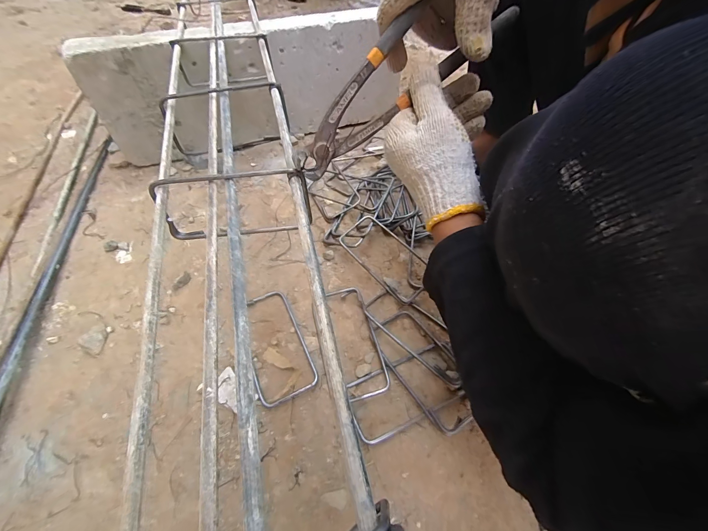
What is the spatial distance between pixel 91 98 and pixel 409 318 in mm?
636

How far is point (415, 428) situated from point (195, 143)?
65.7 cm

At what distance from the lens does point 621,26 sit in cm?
18.8

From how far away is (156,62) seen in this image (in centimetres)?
50.8

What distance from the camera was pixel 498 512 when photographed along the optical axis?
291 millimetres

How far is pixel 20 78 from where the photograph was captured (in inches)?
32.74

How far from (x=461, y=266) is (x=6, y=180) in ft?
2.718

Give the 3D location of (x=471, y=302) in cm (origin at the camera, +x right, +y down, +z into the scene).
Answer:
(8.7, 2.8, 22.4)

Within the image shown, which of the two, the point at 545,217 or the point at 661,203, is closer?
the point at 661,203

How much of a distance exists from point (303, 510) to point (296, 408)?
0.300ft

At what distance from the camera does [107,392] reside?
13.70 inches

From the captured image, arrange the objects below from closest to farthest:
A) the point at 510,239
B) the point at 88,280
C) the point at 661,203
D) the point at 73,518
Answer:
the point at 661,203 < the point at 510,239 < the point at 73,518 < the point at 88,280

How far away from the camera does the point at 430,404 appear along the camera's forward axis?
0.349 metres

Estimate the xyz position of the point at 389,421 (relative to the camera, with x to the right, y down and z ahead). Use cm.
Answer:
(4.0, 17.6, 34.1)

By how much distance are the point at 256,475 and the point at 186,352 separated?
281mm

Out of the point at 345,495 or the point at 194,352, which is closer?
the point at 345,495

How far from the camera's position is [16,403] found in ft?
1.113

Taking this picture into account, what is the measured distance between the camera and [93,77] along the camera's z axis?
0.493 m

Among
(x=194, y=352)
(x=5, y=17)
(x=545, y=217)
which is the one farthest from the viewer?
(x=5, y=17)

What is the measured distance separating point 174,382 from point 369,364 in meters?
0.233

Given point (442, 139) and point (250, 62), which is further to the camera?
point (250, 62)

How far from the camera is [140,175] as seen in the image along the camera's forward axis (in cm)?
60.1

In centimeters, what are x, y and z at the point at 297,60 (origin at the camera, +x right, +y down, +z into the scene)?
(-10.9, -39.8, 58.7)
